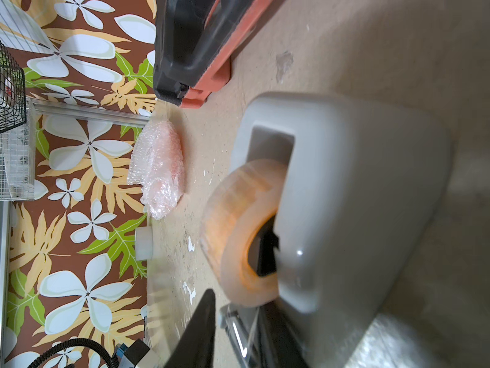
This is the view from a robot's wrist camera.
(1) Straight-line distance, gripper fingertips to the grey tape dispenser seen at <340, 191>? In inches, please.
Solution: 2.8
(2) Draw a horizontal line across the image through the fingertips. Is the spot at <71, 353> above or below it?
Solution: below
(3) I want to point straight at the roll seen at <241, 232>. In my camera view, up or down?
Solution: up
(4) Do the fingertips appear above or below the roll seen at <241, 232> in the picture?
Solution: below
